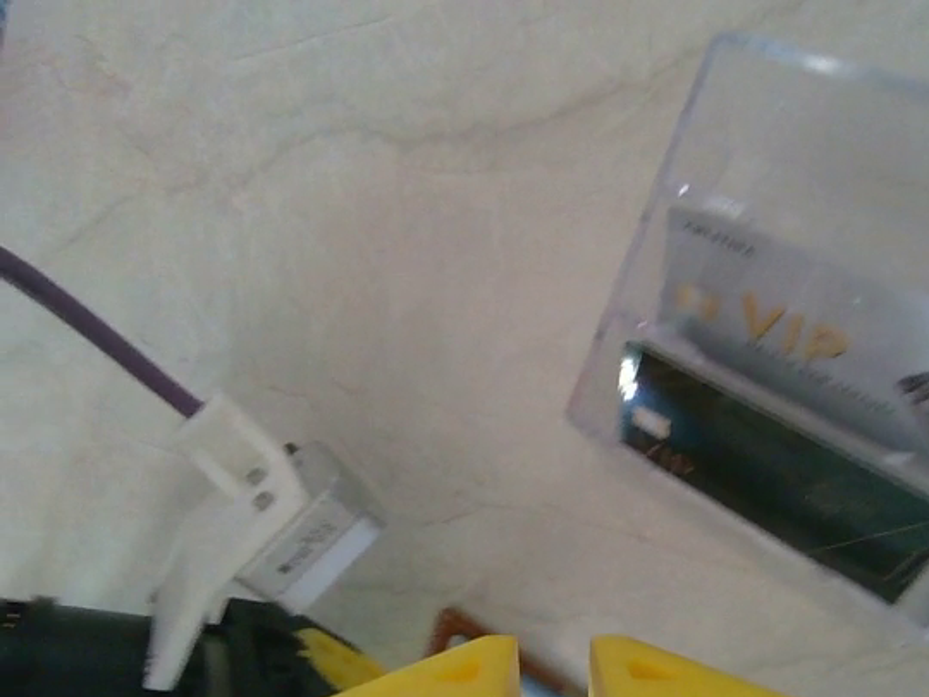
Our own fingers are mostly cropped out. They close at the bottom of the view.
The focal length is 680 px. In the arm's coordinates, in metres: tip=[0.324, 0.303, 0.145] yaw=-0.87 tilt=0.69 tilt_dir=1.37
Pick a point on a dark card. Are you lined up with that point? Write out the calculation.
Dark card: at (792, 491)
Spot straight below the gripper: (744, 552)
Error right in the image ~ 0.020 m
Error up in the image ~ 0.020 m
Image right, in the arm's axes = (cos(yaw), sin(yaw)) = (cos(-0.87), sin(-0.87)) = (0.645, -0.764)
Image up, in the arm's axes = (-sin(yaw), cos(yaw)) = (0.764, 0.645)
Move = error right * image right + error up * image up = 0.020 * (0.645, -0.764) + 0.020 * (0.764, 0.645) = (0.028, -0.002) m
Target = tip + move = (0.324, 0.303) + (0.028, -0.002) = (0.352, 0.301) m
Length of the move = sqrt(0.028**2 + (-0.002)**2) = 0.028 m
Lined up (within 0.02 m)? 0.028 >= 0.02, so no
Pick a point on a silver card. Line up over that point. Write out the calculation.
Silver card: at (826, 345)
Spot straight below the gripper: (744, 552)
Error right in the image ~ 0.030 m
Error up in the image ~ 0.054 m
Image right, in the arm's axes = (cos(yaw), sin(yaw)) = (cos(-0.87), sin(-0.87)) = (0.645, -0.764)
Image up, in the arm's axes = (-sin(yaw), cos(yaw)) = (0.764, 0.645)
Move = error right * image right + error up * image up = 0.030 * (0.645, -0.764) + 0.054 * (0.764, 0.645) = (0.061, 0.012) m
Target = tip + move = (0.324, 0.303) + (0.061, 0.012) = (0.385, 0.315) m
Length of the move = sqrt(0.061**2 + 0.012**2) = 0.062 m
Lined up to begin with (within 0.02 m)? 0.062 >= 0.02, so no
